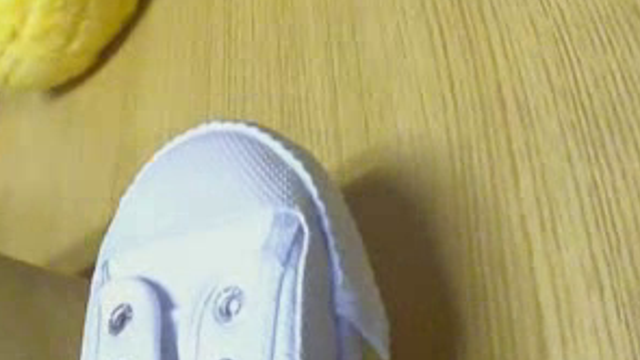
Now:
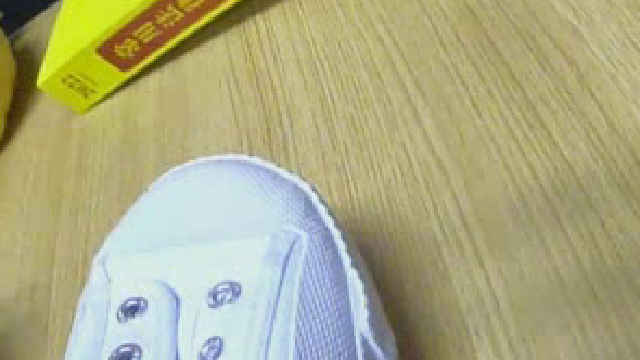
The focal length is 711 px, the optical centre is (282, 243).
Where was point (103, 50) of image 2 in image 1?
out of view
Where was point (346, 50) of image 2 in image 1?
out of view
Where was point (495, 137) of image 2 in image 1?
out of view
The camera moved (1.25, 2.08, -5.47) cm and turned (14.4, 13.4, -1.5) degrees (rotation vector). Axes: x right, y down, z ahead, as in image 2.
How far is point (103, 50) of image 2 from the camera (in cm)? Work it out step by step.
Match in image 1: out of view, so can't triangulate
Depth ≈ 42.7 cm
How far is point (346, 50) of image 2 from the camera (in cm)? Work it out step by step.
Match in image 1: out of view, so can't triangulate
Depth ≈ 34.8 cm
